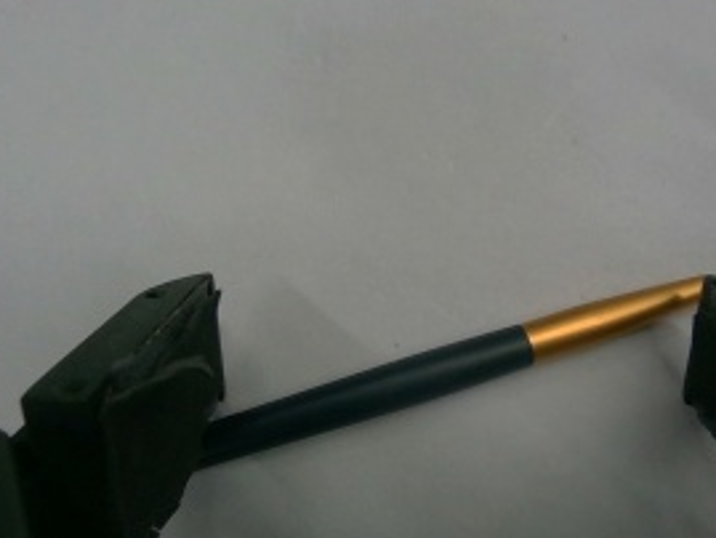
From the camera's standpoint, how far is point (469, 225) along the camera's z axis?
0.112 m

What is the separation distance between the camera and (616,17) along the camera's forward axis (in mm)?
126

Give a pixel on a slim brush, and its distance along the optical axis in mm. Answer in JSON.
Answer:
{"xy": [421, 371], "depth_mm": 98}

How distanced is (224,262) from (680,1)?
0.115 meters

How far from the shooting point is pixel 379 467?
0.322 feet

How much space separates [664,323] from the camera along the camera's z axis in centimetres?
10.2

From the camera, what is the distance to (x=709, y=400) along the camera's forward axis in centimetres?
8.1

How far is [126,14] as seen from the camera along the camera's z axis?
13.6 cm

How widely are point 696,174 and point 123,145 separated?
11.7cm

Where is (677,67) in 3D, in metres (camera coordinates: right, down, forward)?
(0.069, -0.043, 0.120)

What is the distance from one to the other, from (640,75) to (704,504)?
8.6cm

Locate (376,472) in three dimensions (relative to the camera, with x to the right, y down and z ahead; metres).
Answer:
(0.003, 0.035, 0.098)

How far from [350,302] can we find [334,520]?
38mm

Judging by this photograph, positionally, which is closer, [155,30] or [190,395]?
[190,395]

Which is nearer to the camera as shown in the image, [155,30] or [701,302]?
[701,302]

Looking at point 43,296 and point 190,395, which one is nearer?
point 190,395

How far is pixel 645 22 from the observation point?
0.410 ft

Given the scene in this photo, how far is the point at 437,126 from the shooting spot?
0.394ft
